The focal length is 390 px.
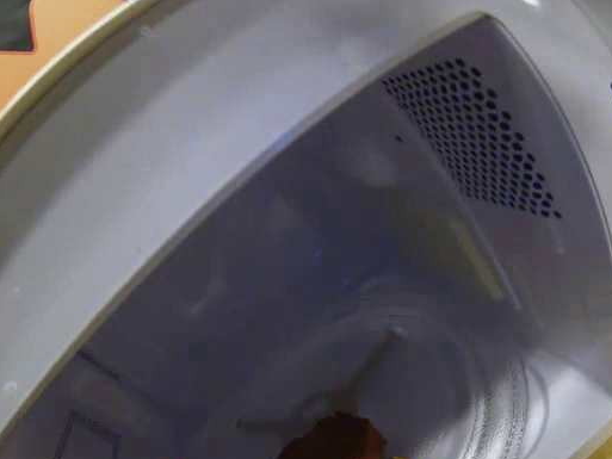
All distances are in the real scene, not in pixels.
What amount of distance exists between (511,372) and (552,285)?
67 millimetres

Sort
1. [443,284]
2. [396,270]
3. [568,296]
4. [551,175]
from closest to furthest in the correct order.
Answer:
[551,175] → [568,296] → [443,284] → [396,270]

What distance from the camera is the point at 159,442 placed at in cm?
25.2

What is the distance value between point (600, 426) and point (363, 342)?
16.8 cm

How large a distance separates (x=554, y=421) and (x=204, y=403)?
266 mm

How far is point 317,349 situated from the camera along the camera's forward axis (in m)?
0.27

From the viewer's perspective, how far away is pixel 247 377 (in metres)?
0.29

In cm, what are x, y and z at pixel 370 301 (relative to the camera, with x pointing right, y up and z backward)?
(4.8, -5.9, -28.2)

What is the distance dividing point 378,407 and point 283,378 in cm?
9.1

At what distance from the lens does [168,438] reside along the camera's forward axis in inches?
10.26

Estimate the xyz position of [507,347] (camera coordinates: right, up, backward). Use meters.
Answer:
(0.111, -0.067, -0.183)

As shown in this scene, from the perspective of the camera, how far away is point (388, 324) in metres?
0.25

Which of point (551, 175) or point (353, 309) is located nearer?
point (551, 175)

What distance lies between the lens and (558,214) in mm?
109

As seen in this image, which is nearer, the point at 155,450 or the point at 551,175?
the point at 551,175

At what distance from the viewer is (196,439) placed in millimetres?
268

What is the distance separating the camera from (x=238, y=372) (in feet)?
0.95
